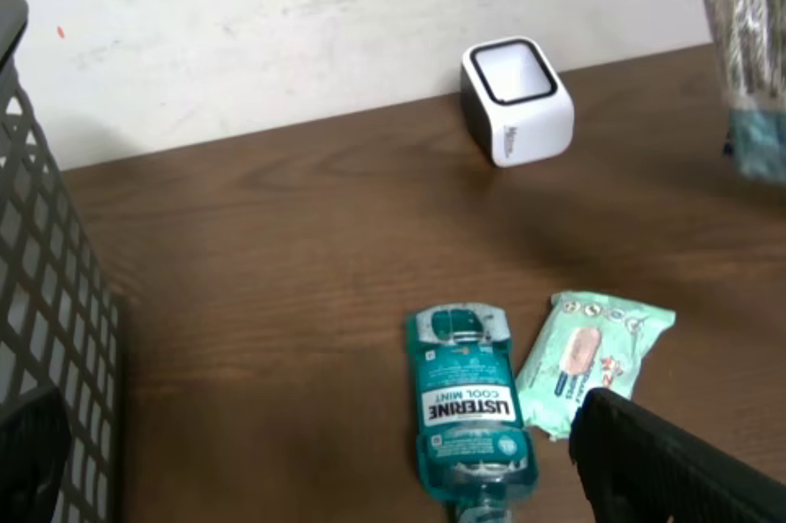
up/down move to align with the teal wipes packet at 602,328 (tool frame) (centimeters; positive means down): +15.4
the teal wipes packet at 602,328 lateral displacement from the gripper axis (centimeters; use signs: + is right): +20.3
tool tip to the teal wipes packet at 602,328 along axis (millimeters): 234
